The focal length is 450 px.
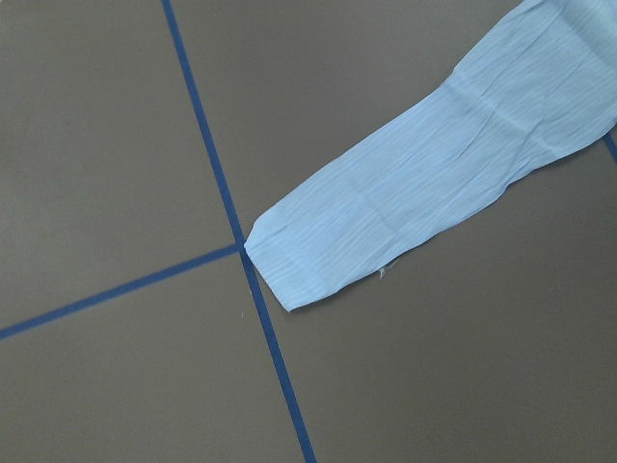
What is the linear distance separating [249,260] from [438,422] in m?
0.240

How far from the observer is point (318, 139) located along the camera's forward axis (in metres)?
0.489

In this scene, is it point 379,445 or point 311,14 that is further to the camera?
point 311,14

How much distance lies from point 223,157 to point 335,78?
6.08 inches

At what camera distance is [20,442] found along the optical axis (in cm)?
43.9

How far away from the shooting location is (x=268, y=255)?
1.514 ft

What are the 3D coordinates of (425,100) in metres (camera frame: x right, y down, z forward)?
(0.128, -0.146, 0.490)

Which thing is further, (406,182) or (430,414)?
(406,182)

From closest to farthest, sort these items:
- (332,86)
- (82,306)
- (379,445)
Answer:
(379,445), (82,306), (332,86)

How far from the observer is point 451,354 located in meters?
0.433

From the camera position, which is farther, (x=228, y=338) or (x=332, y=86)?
(x=332, y=86)

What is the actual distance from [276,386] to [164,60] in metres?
0.386

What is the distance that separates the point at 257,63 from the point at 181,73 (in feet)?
0.292

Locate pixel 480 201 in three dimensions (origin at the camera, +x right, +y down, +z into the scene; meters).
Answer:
(0.177, -0.034, 0.463)

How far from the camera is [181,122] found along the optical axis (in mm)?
503

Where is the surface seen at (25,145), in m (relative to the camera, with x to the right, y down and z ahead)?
(-0.323, -0.101, 0.509)

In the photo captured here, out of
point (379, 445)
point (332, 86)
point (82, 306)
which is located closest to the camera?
point (379, 445)

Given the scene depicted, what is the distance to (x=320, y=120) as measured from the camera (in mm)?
494

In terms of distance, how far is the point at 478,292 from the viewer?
44.4cm

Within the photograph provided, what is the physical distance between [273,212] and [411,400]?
230 mm

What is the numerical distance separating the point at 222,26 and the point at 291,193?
0.223m

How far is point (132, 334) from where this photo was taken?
45.6 centimetres

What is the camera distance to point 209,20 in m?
0.529
